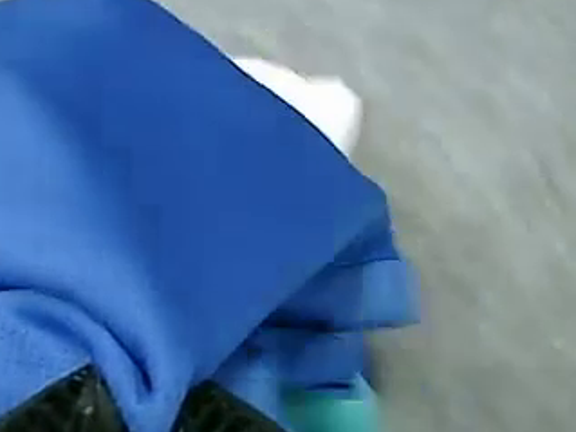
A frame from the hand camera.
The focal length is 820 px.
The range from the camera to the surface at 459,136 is 32.7 centimetres.
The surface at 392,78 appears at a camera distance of 32.8 centimetres.
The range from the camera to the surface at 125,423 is 12.4 centimetres.
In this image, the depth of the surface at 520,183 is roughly 32.6 centimetres.
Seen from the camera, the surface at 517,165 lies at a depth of 32.8 centimetres.
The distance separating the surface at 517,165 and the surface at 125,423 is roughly 23.7 centimetres.
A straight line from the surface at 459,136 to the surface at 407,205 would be 3.4 centimetres long.
